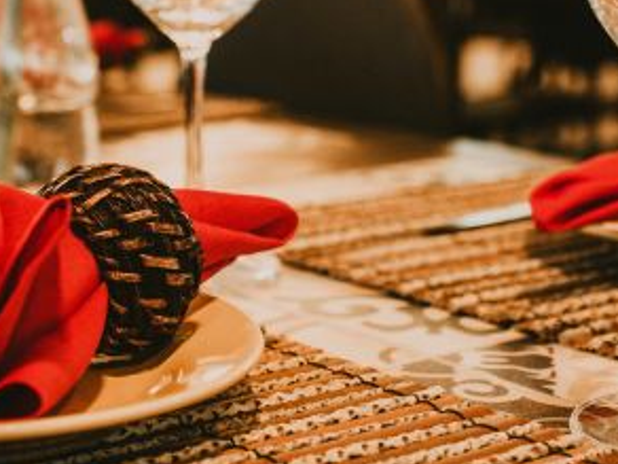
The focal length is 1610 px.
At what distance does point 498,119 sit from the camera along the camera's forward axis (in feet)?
13.9

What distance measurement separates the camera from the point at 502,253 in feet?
2.81

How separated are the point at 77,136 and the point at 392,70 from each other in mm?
637

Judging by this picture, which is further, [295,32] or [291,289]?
[295,32]

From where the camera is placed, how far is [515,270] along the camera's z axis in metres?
0.82

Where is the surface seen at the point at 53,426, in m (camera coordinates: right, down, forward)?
(-0.08, 0.06, 0.48)

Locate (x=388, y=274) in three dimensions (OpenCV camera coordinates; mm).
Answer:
(39, 21, 814)

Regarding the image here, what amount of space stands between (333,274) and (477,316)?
10 cm

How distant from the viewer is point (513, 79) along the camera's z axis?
5.42 metres

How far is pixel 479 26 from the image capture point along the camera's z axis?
4.76m

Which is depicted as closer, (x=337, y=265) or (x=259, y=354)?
(x=259, y=354)

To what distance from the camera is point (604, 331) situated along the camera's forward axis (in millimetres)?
714

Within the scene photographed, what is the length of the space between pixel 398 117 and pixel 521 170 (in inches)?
17.6

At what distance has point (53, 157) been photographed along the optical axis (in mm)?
1011

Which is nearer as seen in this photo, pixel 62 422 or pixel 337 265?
pixel 62 422

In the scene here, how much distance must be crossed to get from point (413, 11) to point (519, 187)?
54 centimetres

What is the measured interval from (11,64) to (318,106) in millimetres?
752

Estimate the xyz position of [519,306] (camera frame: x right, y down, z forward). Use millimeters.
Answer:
(96, 34, 752)

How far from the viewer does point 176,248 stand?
1.87 ft

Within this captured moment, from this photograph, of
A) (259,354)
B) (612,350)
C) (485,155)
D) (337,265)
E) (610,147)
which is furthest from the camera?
(610,147)

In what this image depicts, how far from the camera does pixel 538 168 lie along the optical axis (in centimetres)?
116

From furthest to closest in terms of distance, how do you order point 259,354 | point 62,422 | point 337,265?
point 337,265
point 259,354
point 62,422

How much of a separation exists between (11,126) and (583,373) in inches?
18.5
